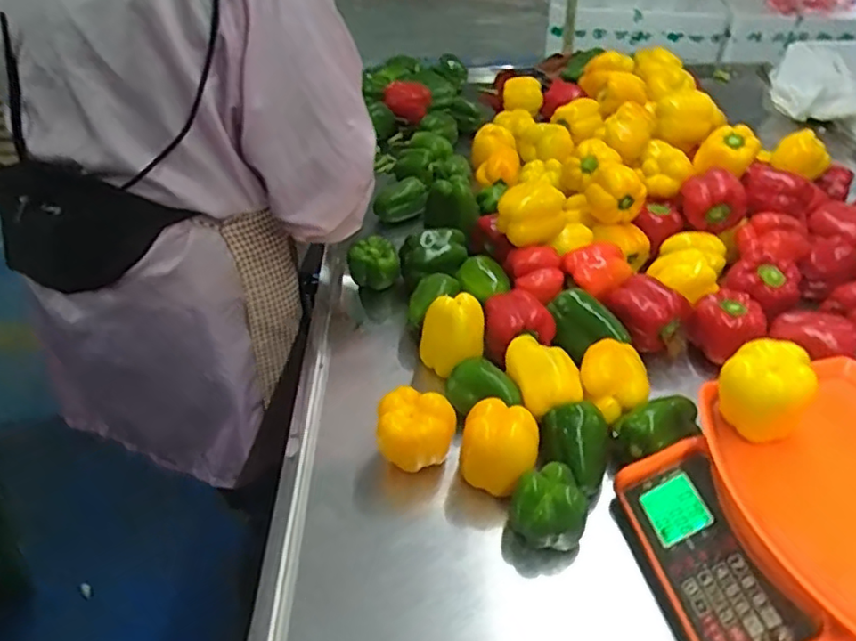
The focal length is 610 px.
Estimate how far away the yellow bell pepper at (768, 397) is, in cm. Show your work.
Endpoints: (767, 338), (767, 442)
Physical span ≈ 10.0 cm
Span in pixels = 442 - 338 = 104 px
Depth = focal length × physical span / span in pixels = 610 × 10.0 / 104 = 58.7 cm
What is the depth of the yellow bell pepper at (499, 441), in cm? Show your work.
Endpoints: (498, 398), (498, 498)
Physical span ≈ 11.0 cm
Span in pixels = 498 - 398 = 100 px
Depth = focal length × physical span / span in pixels = 610 × 11.0 / 100 = 67.1 cm
